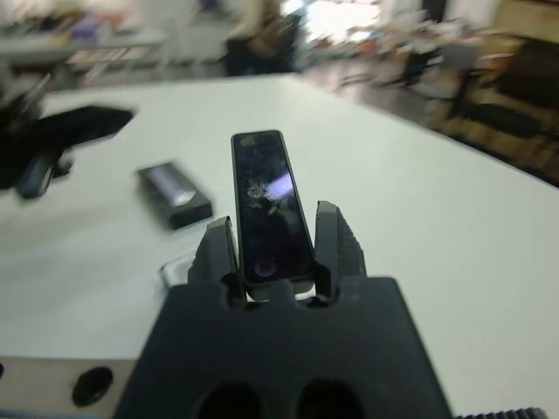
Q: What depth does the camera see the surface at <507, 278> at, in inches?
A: About 10.4 inches.
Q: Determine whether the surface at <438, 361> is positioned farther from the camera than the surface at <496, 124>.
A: no
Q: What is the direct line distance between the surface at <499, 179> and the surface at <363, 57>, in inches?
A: Approximately 162.2 inches.
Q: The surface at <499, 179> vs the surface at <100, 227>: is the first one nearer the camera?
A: no
